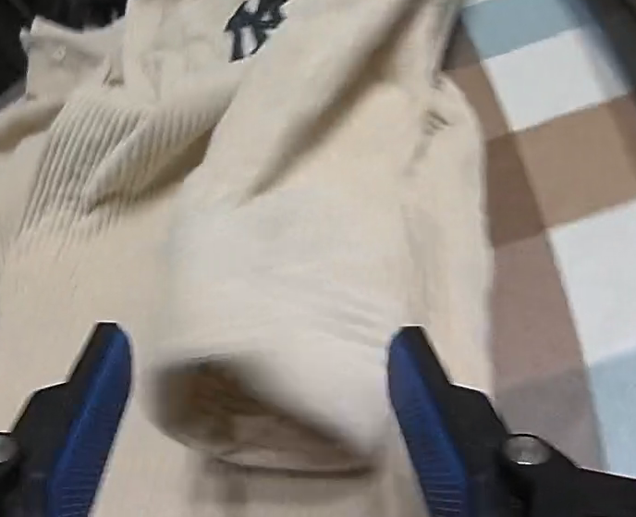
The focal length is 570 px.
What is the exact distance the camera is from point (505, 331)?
7.21 inches

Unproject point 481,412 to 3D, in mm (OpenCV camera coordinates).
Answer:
(28, 27, 92)

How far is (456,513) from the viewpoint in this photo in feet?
0.255

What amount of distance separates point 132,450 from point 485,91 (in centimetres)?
21.2

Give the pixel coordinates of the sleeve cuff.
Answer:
(262, 407)

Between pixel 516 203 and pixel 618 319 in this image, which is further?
pixel 516 203

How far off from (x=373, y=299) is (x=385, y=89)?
0.346 feet

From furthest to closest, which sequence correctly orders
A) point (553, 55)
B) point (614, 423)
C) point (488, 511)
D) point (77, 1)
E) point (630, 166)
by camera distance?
point (77, 1)
point (553, 55)
point (630, 166)
point (614, 423)
point (488, 511)

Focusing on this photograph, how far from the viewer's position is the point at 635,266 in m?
0.172

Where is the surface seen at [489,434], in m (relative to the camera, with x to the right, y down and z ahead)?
(0.028, 0.029, 0.087)

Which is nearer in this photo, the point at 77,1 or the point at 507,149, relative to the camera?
the point at 507,149

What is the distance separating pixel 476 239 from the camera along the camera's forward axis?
7.84 inches

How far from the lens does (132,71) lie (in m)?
0.333

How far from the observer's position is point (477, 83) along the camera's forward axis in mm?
250

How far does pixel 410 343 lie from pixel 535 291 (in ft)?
0.311

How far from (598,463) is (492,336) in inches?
2.28

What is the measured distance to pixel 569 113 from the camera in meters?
0.220

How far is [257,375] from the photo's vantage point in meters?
0.138
